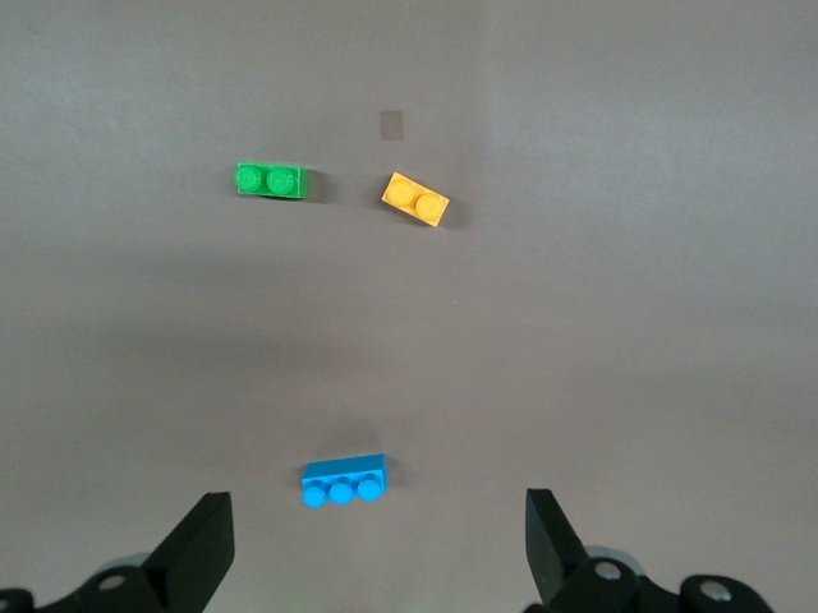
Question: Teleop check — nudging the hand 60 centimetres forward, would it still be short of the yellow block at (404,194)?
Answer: nope

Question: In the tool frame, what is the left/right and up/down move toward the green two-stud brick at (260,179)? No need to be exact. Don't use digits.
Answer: fourteen centimetres to the left, sixteen centimetres up

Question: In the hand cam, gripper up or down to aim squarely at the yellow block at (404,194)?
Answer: up

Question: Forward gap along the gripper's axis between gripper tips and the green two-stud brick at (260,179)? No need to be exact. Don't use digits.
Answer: thirty-four centimetres

